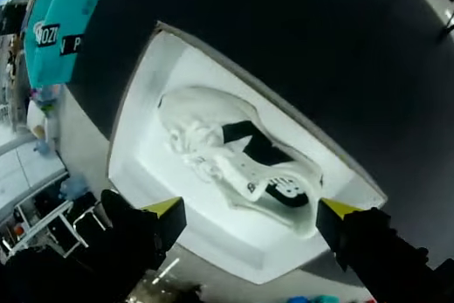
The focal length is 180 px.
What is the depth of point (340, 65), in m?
0.252
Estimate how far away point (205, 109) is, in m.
0.241
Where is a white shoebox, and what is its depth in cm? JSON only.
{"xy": [244, 242], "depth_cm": 36.1}
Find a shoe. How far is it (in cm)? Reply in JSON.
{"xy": [219, 135], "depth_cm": 22.8}
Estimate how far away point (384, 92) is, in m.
0.248
